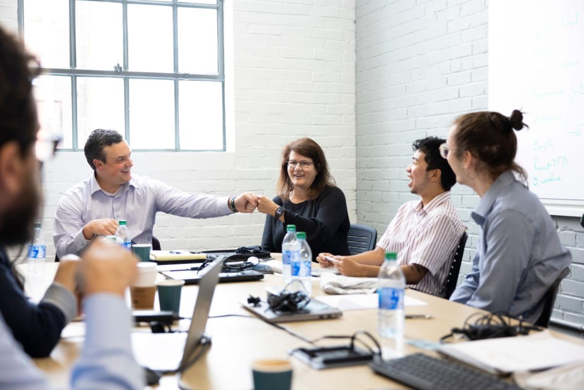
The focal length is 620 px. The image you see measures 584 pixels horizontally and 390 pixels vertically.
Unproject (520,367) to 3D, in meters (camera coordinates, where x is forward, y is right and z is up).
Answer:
(1.25, 0.46, -0.34)

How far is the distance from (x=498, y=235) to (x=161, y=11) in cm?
365

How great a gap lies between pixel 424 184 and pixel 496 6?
5.05 ft

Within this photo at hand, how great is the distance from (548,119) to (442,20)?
1297mm

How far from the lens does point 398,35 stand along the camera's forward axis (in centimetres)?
476

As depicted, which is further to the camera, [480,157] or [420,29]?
[420,29]

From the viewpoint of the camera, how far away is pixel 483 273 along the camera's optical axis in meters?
2.03

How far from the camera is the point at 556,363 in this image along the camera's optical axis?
1.27m

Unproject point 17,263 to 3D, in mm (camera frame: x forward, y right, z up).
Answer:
(2965, -1302, -324)

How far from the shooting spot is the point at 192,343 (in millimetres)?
1406

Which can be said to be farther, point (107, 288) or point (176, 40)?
point (176, 40)

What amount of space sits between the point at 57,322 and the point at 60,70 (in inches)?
139

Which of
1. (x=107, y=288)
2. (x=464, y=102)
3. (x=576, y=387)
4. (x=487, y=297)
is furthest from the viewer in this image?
(x=464, y=102)

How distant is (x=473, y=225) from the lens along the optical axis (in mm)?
3975

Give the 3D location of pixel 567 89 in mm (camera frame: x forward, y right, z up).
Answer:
(3197, 1409, 541)

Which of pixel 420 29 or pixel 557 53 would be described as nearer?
pixel 557 53

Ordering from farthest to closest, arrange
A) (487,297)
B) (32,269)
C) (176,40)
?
(176,40)
(32,269)
(487,297)

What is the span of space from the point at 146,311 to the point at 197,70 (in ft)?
11.3

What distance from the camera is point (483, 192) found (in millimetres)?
2254

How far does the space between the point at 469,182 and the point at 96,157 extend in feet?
7.20

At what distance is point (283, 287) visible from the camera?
7.34ft

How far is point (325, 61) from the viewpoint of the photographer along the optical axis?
5215 mm

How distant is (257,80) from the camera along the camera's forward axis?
4.98 meters
